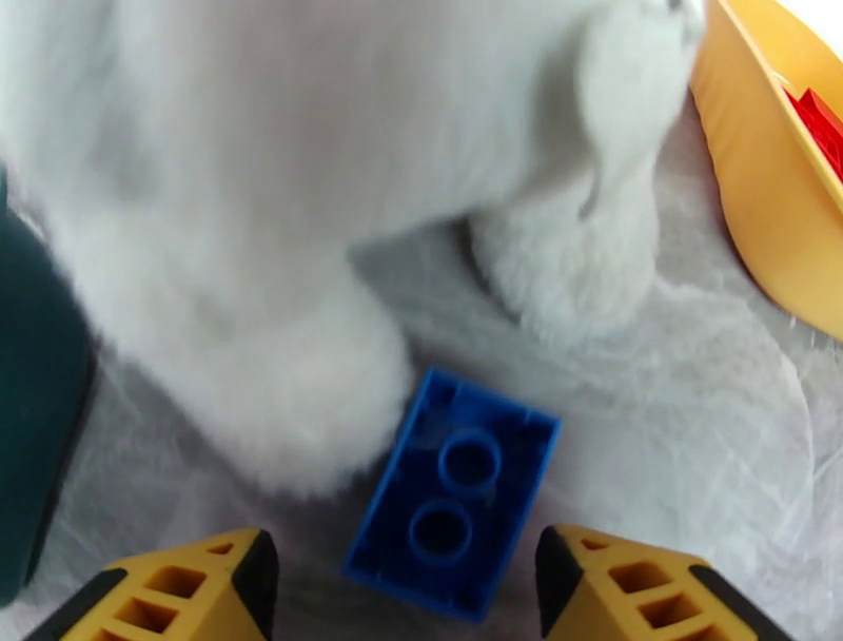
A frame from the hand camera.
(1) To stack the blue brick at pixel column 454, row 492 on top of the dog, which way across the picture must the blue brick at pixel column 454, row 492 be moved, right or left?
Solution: Left
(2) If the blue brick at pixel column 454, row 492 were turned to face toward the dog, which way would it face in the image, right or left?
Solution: Left
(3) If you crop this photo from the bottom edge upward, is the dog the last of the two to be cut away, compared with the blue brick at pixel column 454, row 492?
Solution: Yes
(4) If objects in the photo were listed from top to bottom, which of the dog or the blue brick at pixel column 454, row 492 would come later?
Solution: The blue brick
